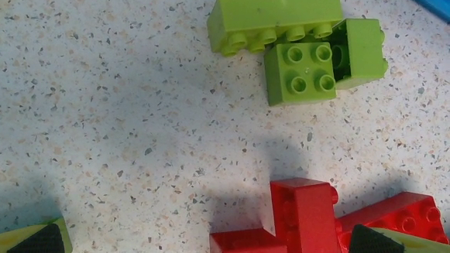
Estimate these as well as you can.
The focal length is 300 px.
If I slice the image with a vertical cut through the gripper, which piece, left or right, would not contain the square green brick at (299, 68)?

Left.

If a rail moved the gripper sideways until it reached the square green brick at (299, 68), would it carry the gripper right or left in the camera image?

Right.

